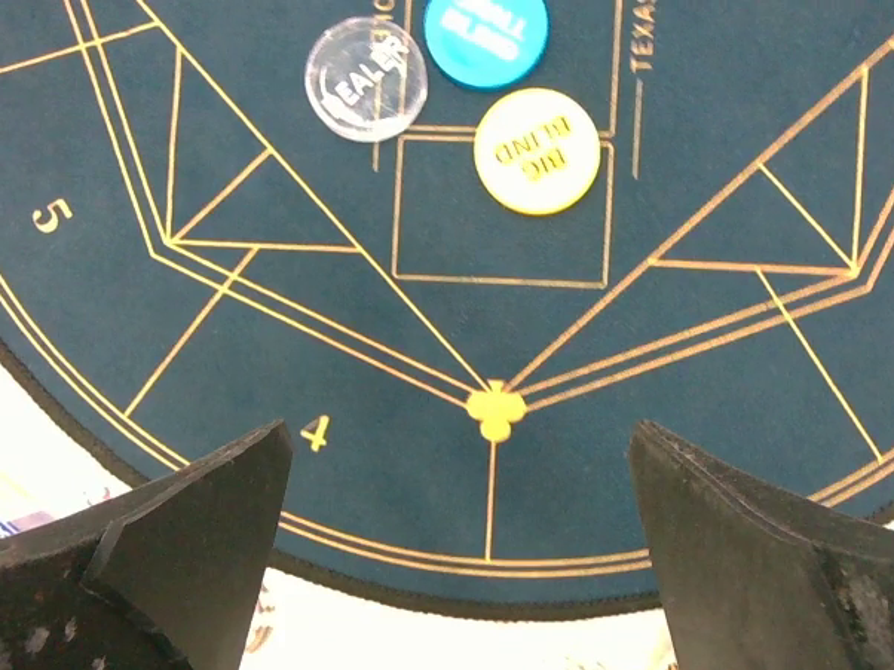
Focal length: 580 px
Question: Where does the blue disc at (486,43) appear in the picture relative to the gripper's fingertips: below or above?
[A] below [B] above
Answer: B

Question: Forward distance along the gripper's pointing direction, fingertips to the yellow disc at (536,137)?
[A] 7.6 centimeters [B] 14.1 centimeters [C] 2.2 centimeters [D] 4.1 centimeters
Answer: B

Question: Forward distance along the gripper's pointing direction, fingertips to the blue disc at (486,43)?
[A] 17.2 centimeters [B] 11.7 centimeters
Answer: A

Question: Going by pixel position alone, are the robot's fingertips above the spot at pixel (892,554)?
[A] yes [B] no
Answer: A

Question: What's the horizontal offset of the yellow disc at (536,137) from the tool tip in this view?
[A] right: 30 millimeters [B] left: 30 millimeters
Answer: A

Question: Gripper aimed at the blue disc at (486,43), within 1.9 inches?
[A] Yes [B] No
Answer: A

